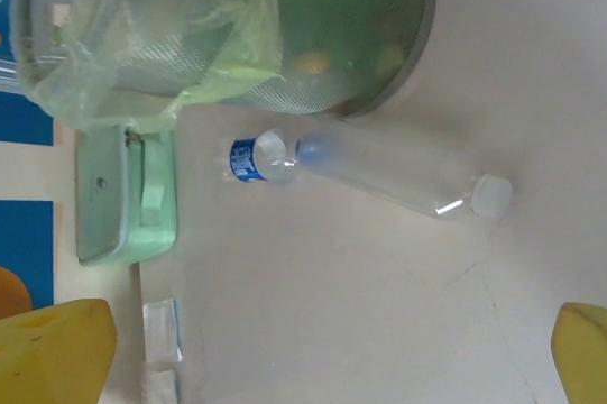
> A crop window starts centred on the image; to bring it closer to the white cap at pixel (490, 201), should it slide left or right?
right
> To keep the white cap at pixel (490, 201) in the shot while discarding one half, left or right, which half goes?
left
